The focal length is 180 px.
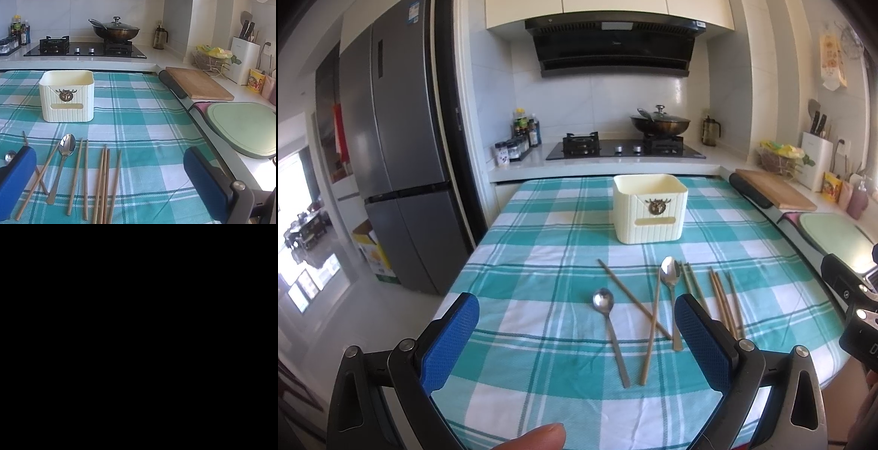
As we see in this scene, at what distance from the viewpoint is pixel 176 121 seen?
1.988ft

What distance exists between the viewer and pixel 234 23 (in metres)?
0.862

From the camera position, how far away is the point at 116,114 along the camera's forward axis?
0.594 m

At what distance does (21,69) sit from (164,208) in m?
0.946

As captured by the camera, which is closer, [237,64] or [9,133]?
[9,133]

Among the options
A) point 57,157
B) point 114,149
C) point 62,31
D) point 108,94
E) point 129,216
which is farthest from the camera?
point 62,31

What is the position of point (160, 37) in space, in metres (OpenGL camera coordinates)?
(0.192, 0.586, -1.333)

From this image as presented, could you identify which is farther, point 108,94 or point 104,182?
point 108,94

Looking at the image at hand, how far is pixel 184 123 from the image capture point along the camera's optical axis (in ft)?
1.987

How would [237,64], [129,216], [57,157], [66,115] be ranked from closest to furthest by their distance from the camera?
[129,216] < [57,157] < [66,115] < [237,64]

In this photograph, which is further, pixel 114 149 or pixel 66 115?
pixel 66 115

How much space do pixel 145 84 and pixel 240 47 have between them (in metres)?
0.585

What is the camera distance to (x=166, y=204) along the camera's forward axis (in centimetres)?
33.4

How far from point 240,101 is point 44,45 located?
1.165 m

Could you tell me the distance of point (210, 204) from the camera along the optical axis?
82 millimetres

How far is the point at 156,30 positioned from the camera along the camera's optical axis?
1.319 meters

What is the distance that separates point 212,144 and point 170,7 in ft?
3.814

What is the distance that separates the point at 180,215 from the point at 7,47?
3.996ft

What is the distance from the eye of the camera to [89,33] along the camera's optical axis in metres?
1.320

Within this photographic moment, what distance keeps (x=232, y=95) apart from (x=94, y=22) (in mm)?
749

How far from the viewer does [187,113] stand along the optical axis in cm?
66.5

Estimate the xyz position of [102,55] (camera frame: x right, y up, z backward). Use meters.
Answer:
(-0.202, 0.336, -0.998)

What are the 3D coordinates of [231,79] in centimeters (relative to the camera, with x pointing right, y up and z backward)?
(55.2, 17.4, -93.1)
